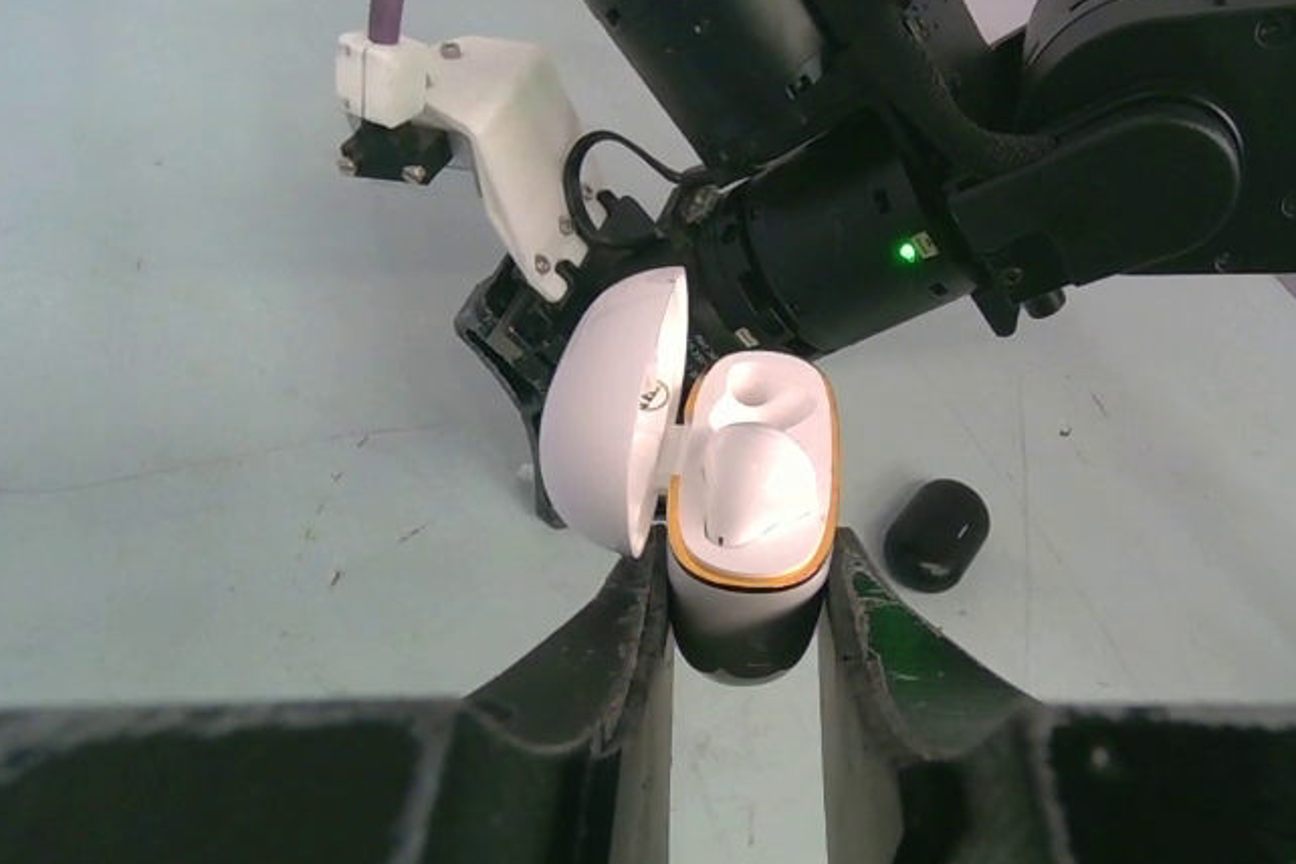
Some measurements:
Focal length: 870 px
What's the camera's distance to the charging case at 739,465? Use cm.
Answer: approximately 10.9cm
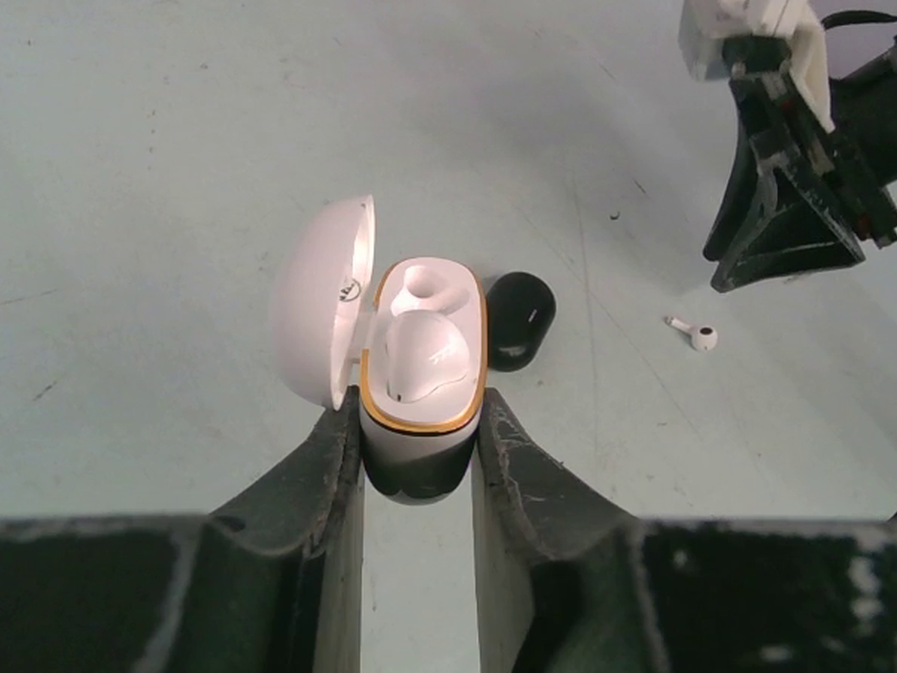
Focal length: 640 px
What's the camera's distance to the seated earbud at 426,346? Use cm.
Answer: approximately 11.0cm
